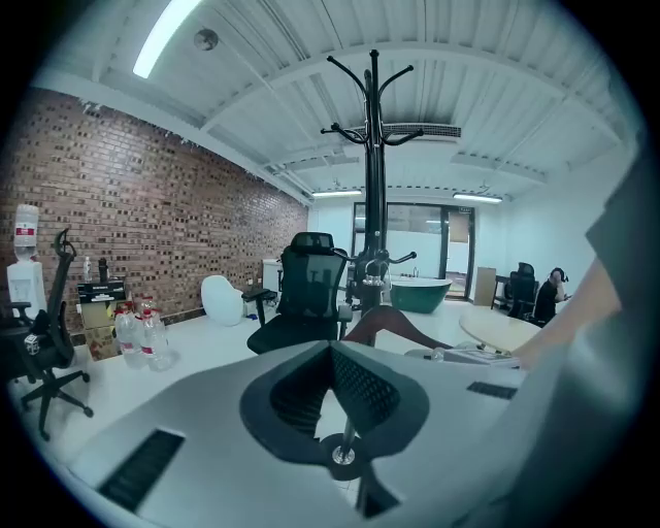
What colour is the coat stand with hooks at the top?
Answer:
The coat stand is black.
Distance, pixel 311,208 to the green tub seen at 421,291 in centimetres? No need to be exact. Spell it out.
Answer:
Six hundred nine centimetres.
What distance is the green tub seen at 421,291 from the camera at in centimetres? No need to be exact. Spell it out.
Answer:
Four hundred thirty-seven centimetres.
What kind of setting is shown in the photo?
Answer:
It is an indoor office-like room with desk chairs and a brick-patterned wall.
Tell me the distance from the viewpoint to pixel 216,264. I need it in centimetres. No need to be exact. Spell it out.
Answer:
Three hundred thirty-six centimetres.
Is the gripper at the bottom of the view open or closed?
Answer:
The gripper's dark fingers appear to meet at their tips, so it looks closed.
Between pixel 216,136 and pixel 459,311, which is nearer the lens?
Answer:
Pixel 216,136.
